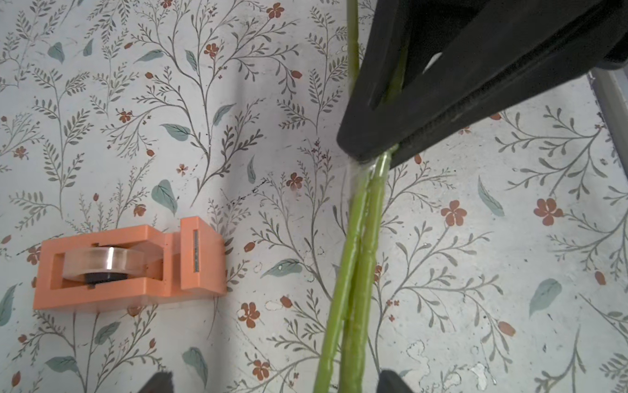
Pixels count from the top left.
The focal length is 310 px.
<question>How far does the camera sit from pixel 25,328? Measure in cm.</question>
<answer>Around 22.4 cm.</answer>
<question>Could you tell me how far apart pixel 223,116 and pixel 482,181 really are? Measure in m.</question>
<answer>Just about 0.215 m.</answer>
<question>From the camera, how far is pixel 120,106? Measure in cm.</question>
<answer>Roughly 28.8 cm from the viewpoint.</answer>
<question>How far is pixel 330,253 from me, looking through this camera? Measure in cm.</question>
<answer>It's roughly 23.3 cm from the lens.</answer>
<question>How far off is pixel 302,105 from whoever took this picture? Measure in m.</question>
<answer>Approximately 0.276 m.</answer>
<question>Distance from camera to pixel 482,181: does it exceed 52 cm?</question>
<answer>Nope.</answer>
